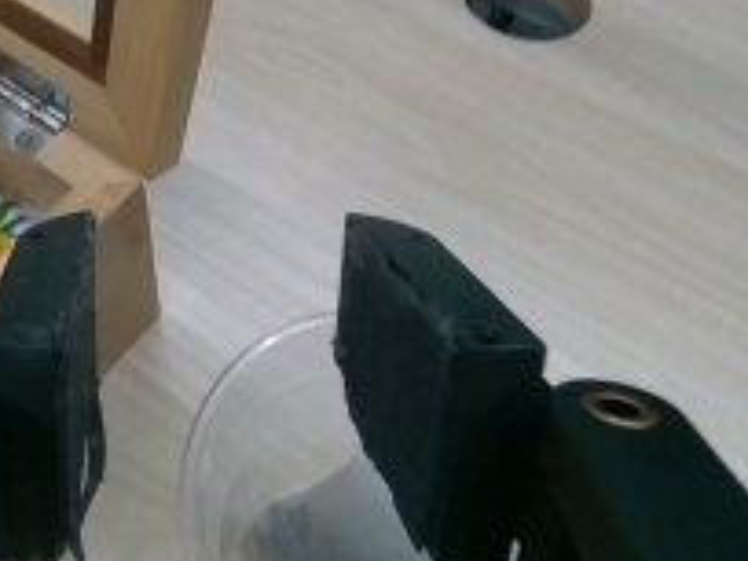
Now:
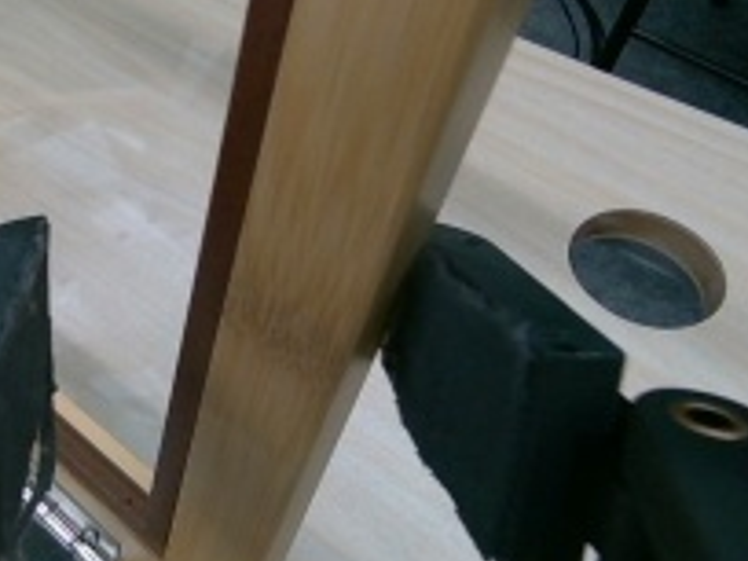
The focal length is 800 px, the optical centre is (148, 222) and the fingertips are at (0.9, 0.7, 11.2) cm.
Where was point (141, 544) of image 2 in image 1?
[85, 77]
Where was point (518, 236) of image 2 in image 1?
out of view
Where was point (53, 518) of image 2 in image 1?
[11, 93]
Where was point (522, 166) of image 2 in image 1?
out of view
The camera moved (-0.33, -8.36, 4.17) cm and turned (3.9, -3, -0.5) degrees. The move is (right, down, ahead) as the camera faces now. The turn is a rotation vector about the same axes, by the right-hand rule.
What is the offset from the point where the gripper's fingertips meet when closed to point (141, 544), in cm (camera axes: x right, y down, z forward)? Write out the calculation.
In image 1: (85, 77)
Lens distortion: small
With the camera's turn undone = (85, 77) rotated by (-3.9, 3, 0.5) degrees = (128, 133)
Parallax in y = 133 - 544 = -411 px
Pixels from centre = 133 - 222 = -89 px
Depth = (focal length * move down - pixels from centre * move ahead) / parallax = (800 * (-8.36) - (-89) * 4.17) / (-411) = (-6688 - (-371.13)) / (-411) = -6316.87 / (-411) = 15.4 cm
Right of the camera = (x - centre x) * depth / focal length = (141 - 148) * 15.4 / 800 = -0.1 cm
Down from the camera = (y - centre y) * depth / focal length = (544 - 222) * 15.4 / 800 = 6.2 cm
From the fingertips = (right, down, depth) - fingertips = (-0.1, 6.2, 15.4) - (0.9, 0.7, 11.2) = (-1.0, 5.5, 4.2) cm
Would the fingertips close on that exact spot? no
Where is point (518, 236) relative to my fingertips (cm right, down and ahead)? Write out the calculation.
In image 1: out of view, so can't triangulate
Depth by eye: about 29.1 cm
Right of the camera = (x - centre x) * depth / focal length = (518 - 148) * 29.1 / 800 = 13.5 cm
Down from the camera = (y - centre y) * depth / focal length = (236 - 222) * 29.1 / 800 = 0.5 cm
From the fingertips = (right, down, depth) - fingertips = (13.5, 0.5, 29.1) - (0.9, 0.7, 11.2) = (12.6, -0.2, 17.9) cm
Would the fingertips close on that exact spot? no
